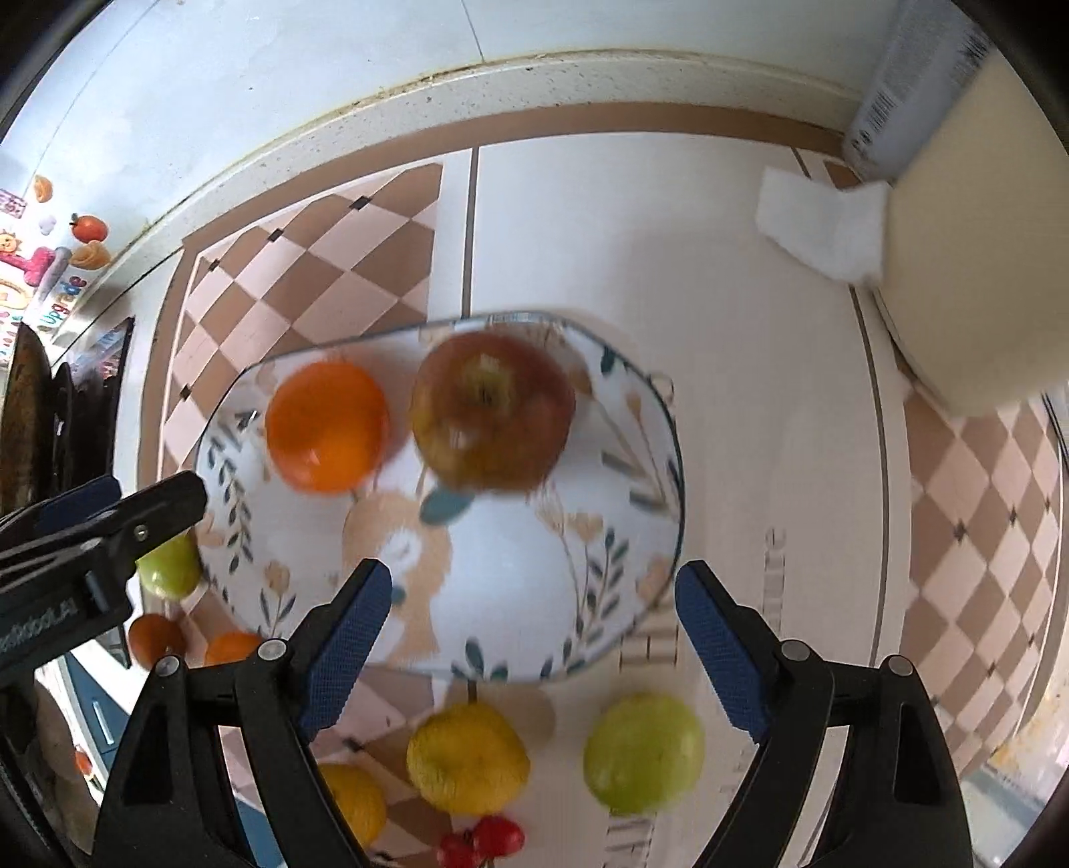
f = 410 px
Question: Which has the lower depth value, the white tissue or the lemon? Answer in JSON.
Answer: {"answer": "lemon"}

Question: Tell me: the white counter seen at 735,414 or the red-yellow apple seen at 492,411, which is nearer the camera? Answer in JSON.
Answer: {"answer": "red-yellow apple"}

Question: From the camera's point of view, which is nearer: the green apple seen at 645,751 or the floral plate? Answer in JSON.
Answer: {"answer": "green apple"}

